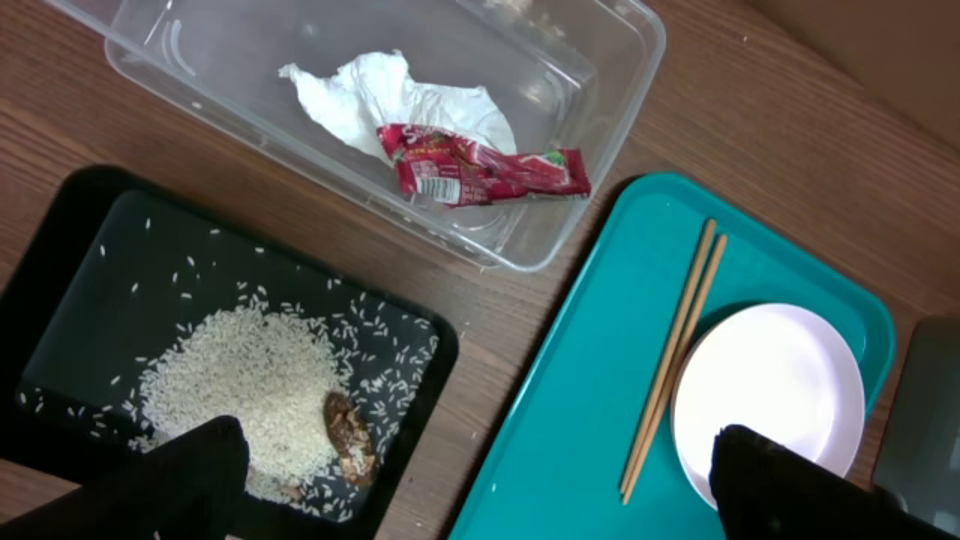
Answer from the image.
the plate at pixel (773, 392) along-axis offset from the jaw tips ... 267 mm.
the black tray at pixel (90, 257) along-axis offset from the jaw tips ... 227 mm.
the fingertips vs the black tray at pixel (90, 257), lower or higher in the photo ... Lower.
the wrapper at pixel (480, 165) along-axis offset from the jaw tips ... 220 mm.
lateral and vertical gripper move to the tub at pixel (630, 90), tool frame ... 93 mm right and 40 mm up.
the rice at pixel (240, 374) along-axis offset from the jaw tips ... 207 mm.
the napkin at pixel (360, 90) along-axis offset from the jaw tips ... 270 mm.
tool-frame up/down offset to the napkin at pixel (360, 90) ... 38 mm up.
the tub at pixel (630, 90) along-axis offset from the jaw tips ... 251 mm.
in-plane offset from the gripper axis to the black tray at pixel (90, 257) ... 266 mm left and 63 mm down.
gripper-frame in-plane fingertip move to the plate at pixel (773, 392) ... 257 mm right and 212 mm down.
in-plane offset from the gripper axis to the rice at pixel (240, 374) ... 171 mm left and 145 mm down.
